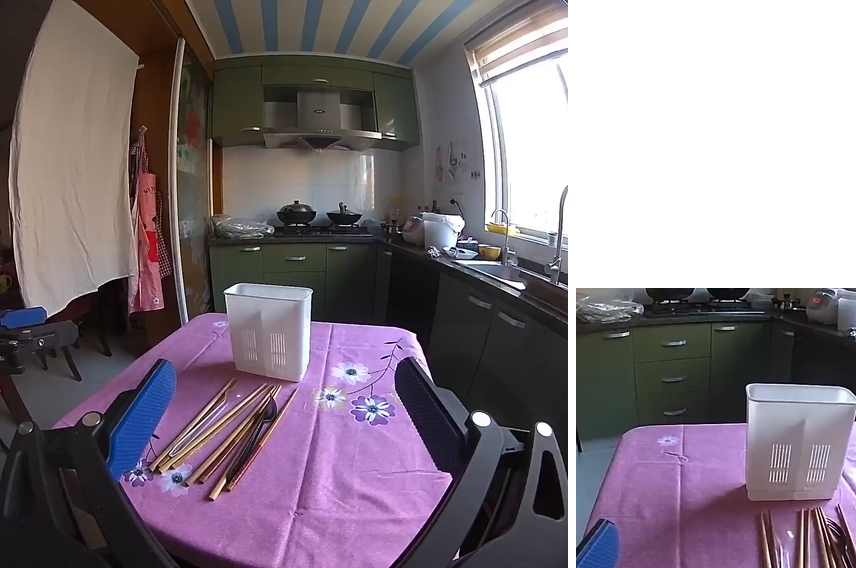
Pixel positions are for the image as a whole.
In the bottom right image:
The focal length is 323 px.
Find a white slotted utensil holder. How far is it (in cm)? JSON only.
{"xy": [800, 440], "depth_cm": 41.7}
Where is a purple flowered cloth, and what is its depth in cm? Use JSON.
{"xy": [676, 562], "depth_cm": 35.1}
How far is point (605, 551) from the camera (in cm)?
9.9
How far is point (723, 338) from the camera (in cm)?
192.8
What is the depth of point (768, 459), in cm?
42.9
